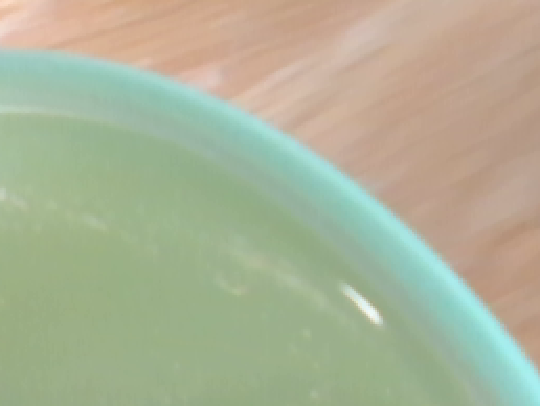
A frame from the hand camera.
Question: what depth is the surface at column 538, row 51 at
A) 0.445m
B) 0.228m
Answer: B

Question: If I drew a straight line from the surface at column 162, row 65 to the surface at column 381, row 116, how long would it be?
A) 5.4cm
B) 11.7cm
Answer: A

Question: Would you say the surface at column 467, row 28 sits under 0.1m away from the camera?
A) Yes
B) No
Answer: B

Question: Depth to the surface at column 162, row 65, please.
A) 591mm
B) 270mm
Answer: B

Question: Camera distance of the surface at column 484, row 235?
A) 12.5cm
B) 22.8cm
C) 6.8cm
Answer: B

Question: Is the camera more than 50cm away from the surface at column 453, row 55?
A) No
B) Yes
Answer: A

